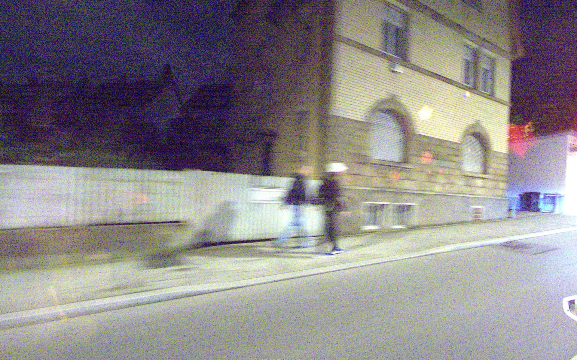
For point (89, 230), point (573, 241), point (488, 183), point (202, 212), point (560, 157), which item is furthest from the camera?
point (560, 157)

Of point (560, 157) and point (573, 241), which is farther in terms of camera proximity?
point (560, 157)

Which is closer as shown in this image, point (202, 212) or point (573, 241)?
point (202, 212)

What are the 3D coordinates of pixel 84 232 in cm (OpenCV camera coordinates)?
(-343, 80, 492)

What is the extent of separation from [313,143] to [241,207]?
10.0ft

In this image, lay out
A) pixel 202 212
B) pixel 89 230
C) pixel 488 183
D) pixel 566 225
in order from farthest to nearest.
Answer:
1. pixel 488 183
2. pixel 566 225
3. pixel 202 212
4. pixel 89 230

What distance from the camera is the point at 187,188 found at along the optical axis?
5867mm

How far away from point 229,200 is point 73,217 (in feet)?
9.03

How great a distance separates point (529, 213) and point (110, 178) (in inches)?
652

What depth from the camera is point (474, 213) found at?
1126 cm

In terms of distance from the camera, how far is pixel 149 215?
574cm

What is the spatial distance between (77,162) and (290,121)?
5828mm

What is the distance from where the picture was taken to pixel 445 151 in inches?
406

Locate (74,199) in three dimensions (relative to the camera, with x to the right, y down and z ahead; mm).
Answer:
(-3642, 272, 4975)

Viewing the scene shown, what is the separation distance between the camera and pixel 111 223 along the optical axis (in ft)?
17.0

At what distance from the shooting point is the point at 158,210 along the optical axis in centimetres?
557

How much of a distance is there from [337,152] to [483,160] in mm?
7582

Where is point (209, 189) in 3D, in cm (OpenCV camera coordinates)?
(-170, 14, 615)

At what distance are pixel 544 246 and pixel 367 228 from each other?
4.14 m

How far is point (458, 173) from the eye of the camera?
10.8m

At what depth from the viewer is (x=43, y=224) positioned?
4.79m

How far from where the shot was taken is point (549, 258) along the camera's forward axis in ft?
19.3

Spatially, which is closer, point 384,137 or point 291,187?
point 291,187
